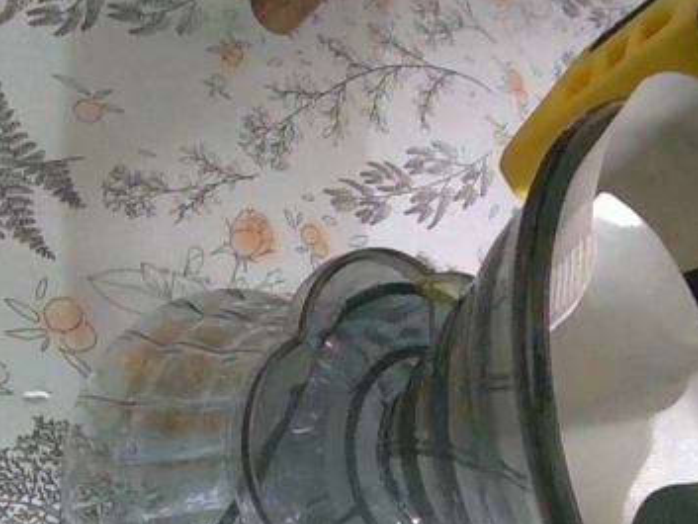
Along the camera's viewing axis, the spot at (337, 382) is 15.8 centimetres out.
The filter at (663, 283) is at a depth of 10.6 centimetres.
The distance between the lens and the dripper at (465, 493) is 11.2 centimetres.
Seen from the camera, the spot at (374, 459) lies at a depth of 15.5 centimetres.
The vector from the dripper at (465, 493) to the filter at (663, 283) has a length of 4.2 centimetres.
